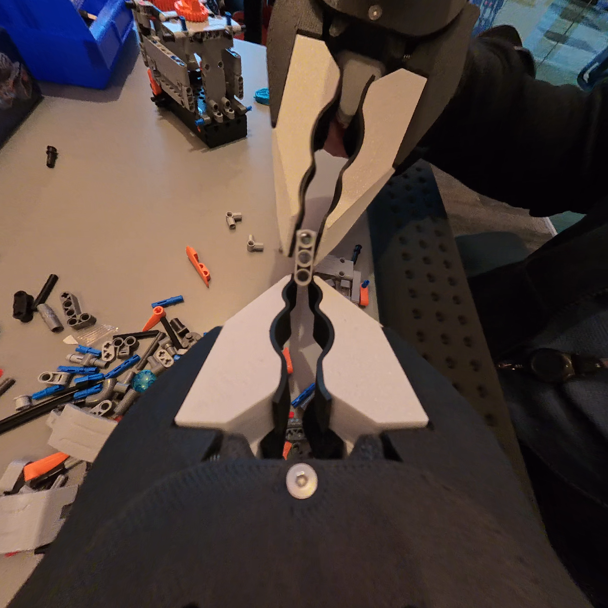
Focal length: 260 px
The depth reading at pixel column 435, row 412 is 6.5 cm.
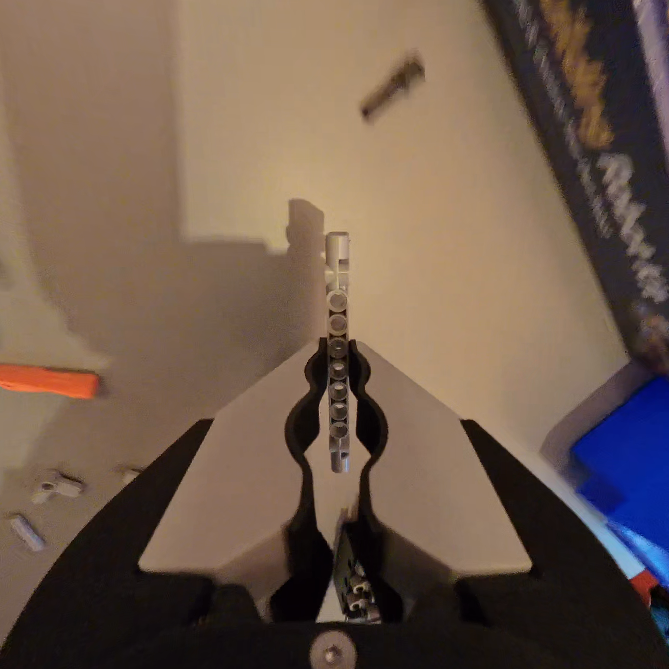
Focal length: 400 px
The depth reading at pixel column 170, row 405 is 17.9 cm.
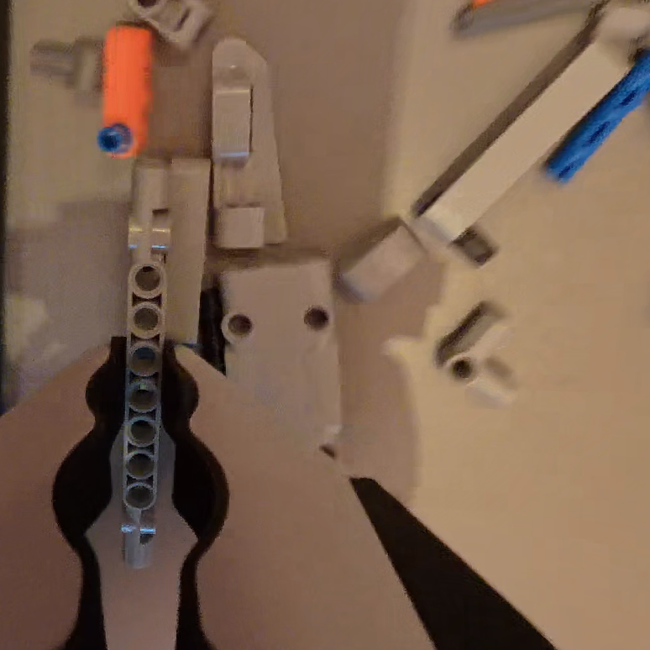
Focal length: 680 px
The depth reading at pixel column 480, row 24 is 13.8 cm.
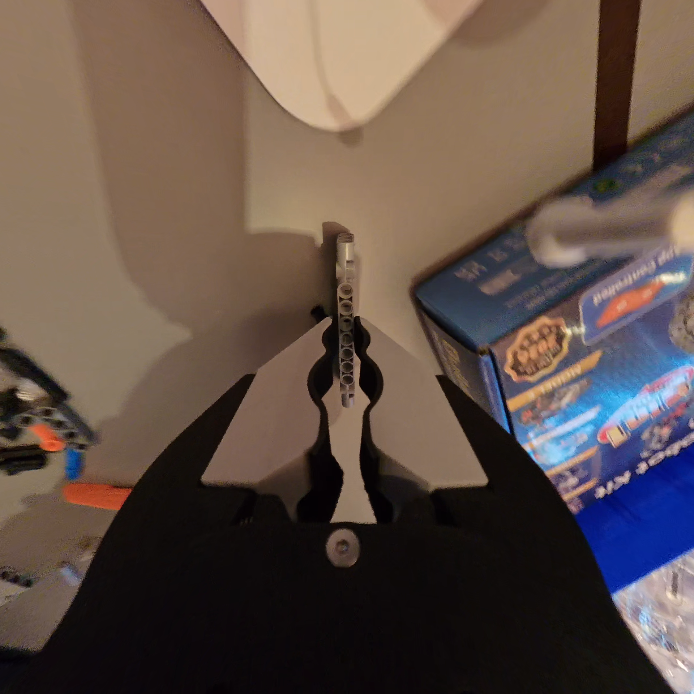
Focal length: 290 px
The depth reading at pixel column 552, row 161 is 14.8 cm.
